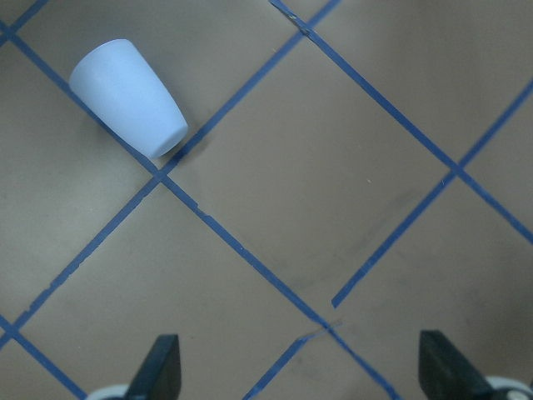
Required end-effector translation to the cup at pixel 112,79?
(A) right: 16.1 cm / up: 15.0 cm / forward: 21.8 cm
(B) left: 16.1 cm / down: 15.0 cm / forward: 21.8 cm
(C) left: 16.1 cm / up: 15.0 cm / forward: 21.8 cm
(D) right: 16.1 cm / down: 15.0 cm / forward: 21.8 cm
C

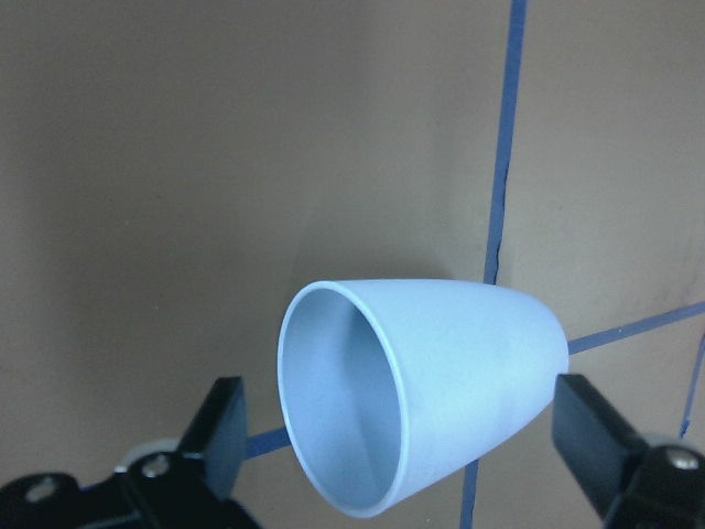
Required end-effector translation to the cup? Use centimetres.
right: 0.3 cm / up: 0.8 cm / back: 0.8 cm

